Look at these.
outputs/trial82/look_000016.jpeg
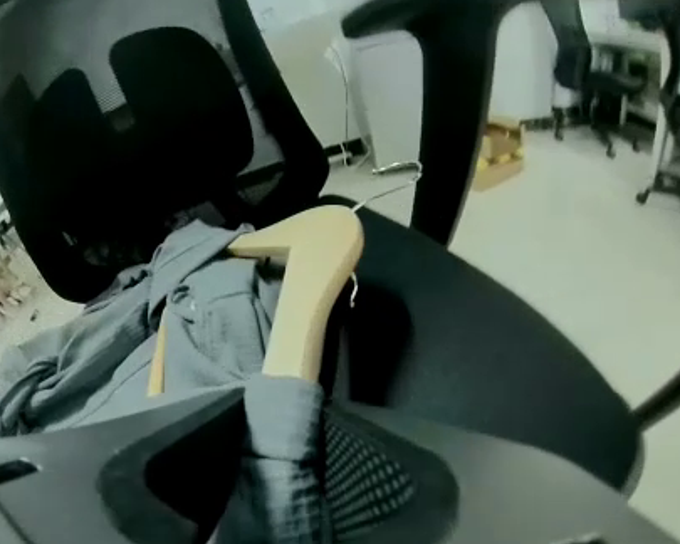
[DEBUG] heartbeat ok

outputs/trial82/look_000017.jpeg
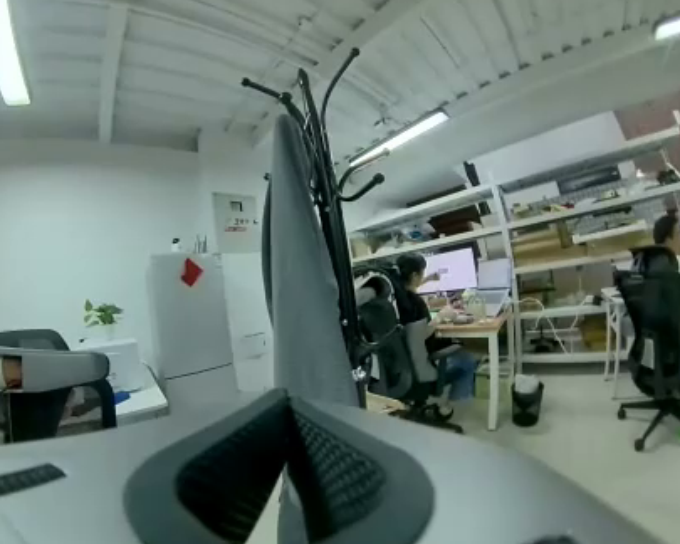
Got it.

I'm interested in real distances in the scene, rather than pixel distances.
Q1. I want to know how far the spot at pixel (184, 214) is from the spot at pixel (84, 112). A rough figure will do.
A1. approx. 133 cm

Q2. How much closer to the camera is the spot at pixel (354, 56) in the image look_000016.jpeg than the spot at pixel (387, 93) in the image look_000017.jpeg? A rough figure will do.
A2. 121 cm

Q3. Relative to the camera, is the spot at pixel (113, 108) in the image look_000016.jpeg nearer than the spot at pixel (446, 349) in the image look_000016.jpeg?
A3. no

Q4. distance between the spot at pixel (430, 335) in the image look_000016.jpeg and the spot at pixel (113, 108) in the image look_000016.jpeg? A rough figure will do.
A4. approx. 43 cm

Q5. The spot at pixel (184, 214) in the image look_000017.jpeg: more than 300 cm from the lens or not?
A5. no

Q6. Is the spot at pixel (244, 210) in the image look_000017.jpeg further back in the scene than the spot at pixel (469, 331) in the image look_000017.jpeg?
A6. yes

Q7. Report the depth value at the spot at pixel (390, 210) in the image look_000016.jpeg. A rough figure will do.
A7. approx. 120 cm

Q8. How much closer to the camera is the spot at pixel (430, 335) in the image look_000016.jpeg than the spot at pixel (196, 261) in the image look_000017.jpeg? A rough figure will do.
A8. 139 cm

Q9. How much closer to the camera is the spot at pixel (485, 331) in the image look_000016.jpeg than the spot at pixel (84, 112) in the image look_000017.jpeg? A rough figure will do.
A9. 105 cm

